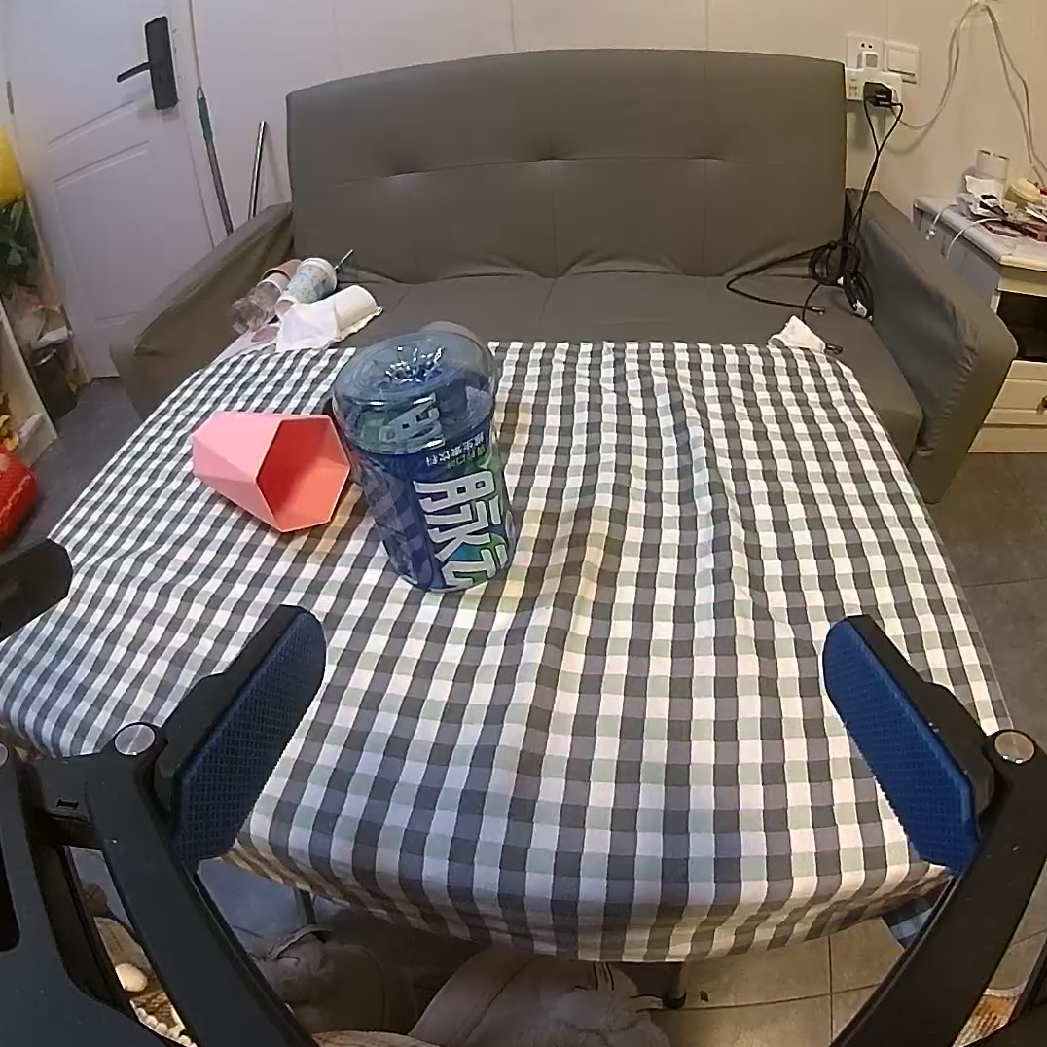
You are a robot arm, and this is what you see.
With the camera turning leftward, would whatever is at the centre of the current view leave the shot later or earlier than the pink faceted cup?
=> Earlier
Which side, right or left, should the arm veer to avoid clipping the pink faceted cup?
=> Right
